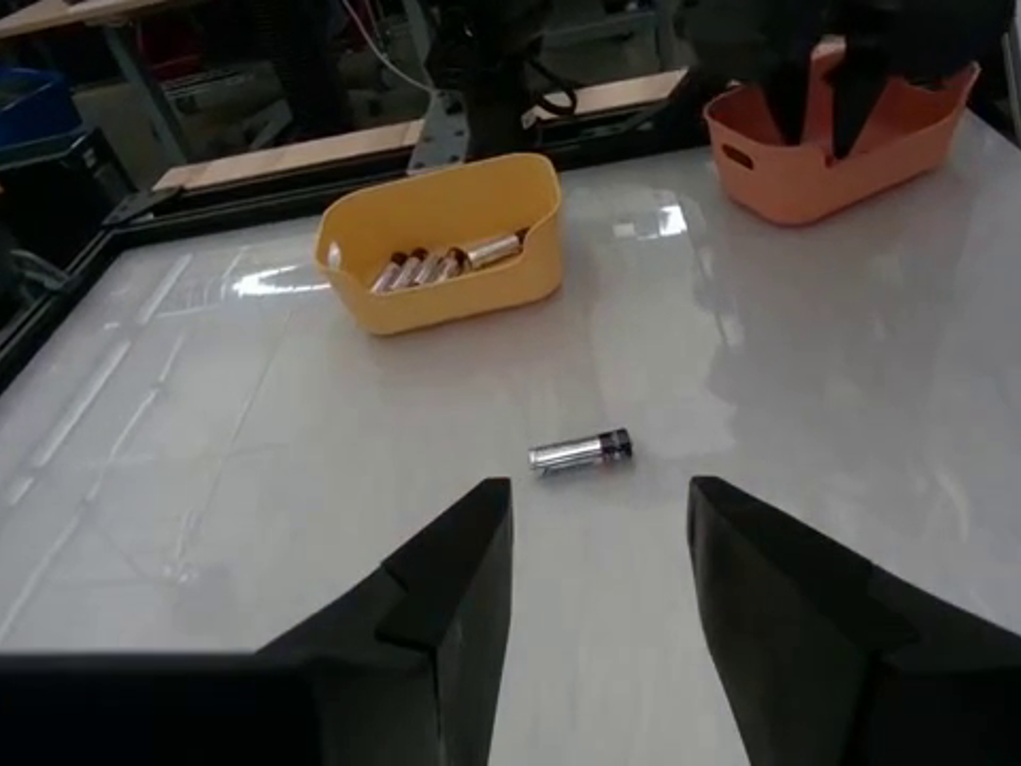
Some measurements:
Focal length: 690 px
> Suppose the picture is rotated 270 degrees clockwise. Is the orange tray at (790, 181) then in the bottom or top half?
Top.
> Would lifting the orange tray at (790, 181) straight up in the picture leave it on the left side of the image?
No.
